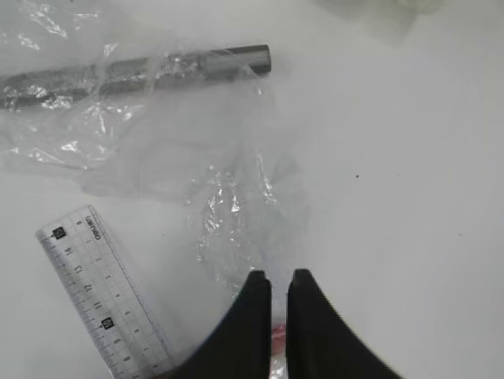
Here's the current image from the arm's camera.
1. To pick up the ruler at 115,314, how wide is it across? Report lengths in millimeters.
About 30 millimeters
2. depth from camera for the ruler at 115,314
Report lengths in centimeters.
About 21.4 centimeters
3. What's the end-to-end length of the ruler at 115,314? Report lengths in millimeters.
About 90 millimeters
